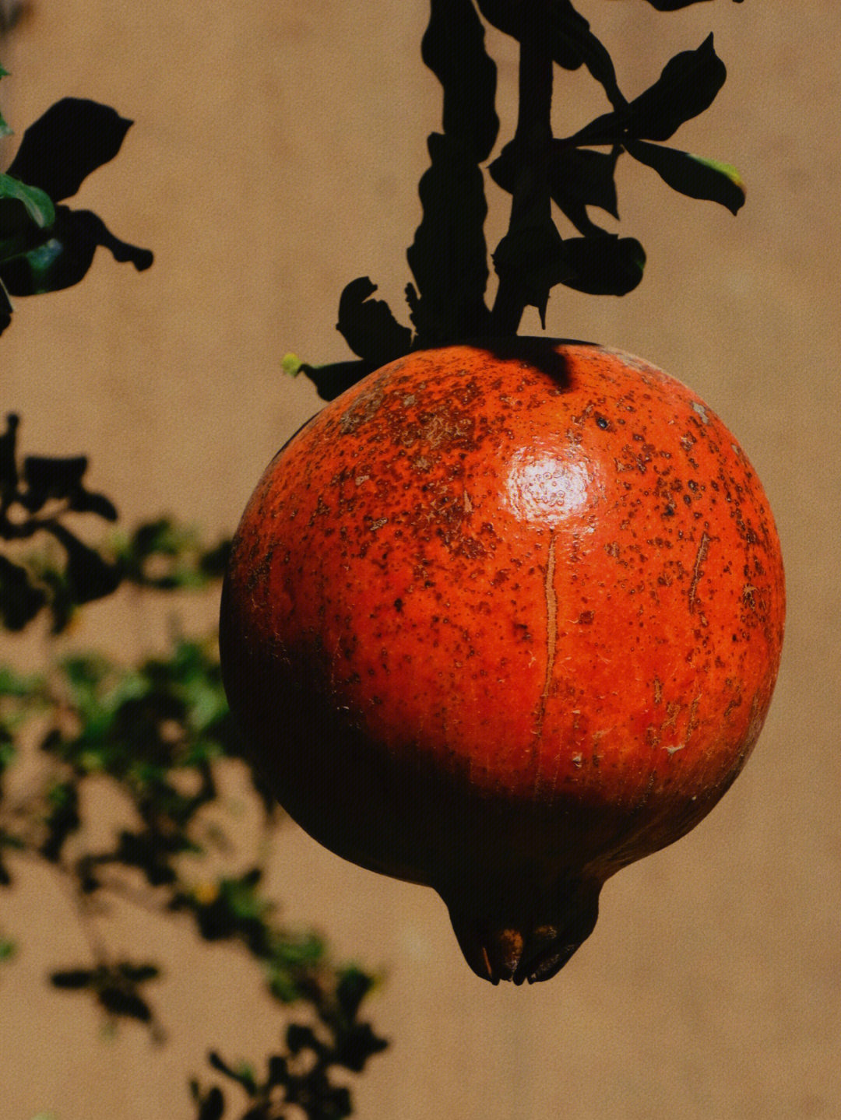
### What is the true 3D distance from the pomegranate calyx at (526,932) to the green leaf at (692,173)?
12.7 centimetres

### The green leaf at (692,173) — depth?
29.2 centimetres

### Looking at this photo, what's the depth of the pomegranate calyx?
28.8 centimetres

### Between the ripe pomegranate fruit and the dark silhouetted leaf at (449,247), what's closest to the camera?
The ripe pomegranate fruit

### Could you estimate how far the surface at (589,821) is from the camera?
27.0 centimetres

